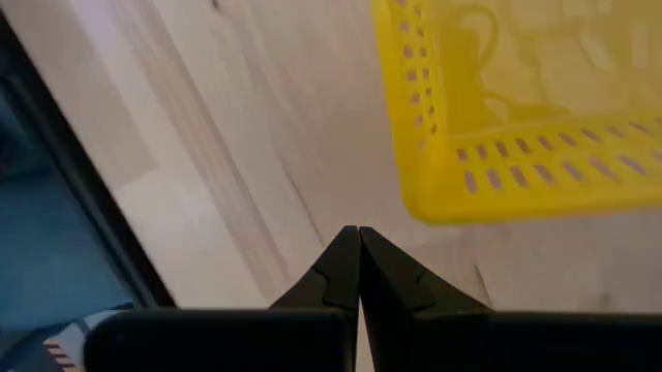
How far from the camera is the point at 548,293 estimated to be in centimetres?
15.3

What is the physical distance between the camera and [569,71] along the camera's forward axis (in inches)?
4.93

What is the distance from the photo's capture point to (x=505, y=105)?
0.13 metres

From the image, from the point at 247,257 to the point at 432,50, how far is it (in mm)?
144

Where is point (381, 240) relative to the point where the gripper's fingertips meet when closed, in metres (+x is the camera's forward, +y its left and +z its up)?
(-0.015, -0.004, 0.004)

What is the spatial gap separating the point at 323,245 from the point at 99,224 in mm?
145

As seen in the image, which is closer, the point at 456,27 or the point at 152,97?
the point at 456,27

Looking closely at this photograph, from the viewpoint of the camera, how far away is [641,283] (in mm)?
141

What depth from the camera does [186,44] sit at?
0.17 metres

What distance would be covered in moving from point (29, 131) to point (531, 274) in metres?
0.28

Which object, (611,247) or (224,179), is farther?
(224,179)

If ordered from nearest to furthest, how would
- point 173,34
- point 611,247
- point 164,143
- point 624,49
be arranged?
point 624,49 → point 611,247 → point 173,34 → point 164,143

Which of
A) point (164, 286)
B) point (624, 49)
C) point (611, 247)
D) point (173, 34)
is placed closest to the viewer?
point (624, 49)

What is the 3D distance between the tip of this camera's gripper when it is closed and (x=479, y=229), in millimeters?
73

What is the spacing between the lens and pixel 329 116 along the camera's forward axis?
15.6 cm

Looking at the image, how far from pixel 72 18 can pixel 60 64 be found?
0.03 metres

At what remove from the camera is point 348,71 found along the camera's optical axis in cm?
14.8

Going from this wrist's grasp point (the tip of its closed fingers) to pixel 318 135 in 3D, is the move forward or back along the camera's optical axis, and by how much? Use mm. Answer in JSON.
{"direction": "forward", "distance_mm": 51}

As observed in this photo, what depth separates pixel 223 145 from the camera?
17.6 cm

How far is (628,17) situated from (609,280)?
10.5 cm

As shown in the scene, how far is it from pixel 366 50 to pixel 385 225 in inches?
3.20

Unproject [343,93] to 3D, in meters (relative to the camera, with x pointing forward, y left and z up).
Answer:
(0.151, -0.006, 0.042)

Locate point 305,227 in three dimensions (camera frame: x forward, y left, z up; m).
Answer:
(0.178, 0.013, -0.022)

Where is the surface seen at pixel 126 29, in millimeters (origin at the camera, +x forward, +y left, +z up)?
(171, 104, 81)

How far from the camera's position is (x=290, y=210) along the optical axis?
17.7 centimetres

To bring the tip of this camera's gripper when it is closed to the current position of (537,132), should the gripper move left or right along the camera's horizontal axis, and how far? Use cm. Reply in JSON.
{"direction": "right", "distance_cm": 7.1}
